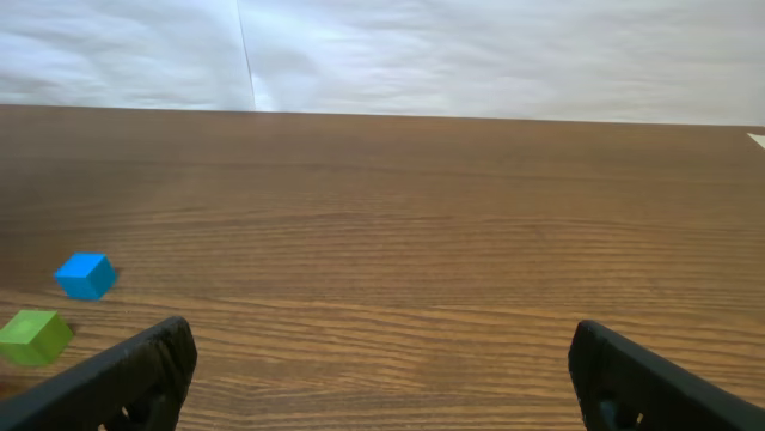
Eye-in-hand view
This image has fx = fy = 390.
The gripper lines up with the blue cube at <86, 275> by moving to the left.
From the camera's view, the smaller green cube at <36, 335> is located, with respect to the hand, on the left.
